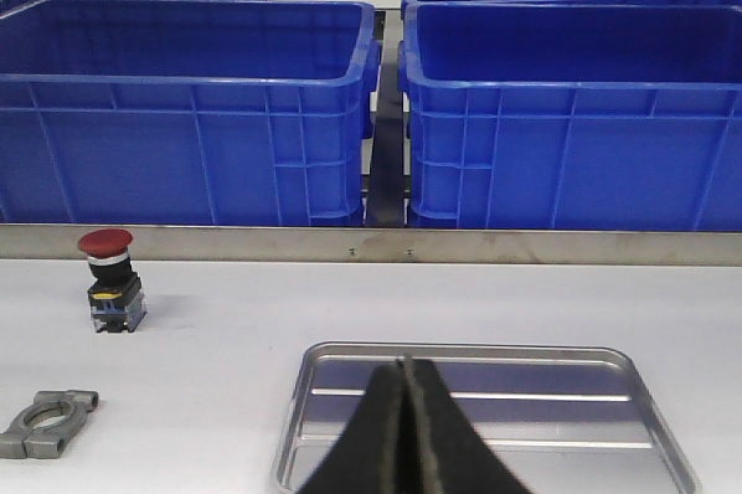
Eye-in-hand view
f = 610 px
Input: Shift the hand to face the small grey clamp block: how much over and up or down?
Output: 22.0 cm left, then 16.6 cm down
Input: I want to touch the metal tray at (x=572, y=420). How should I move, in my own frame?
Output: 11.1 cm right, then 17.6 cm down, then 23.4 cm forward
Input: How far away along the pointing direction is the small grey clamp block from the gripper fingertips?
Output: 19.8 cm
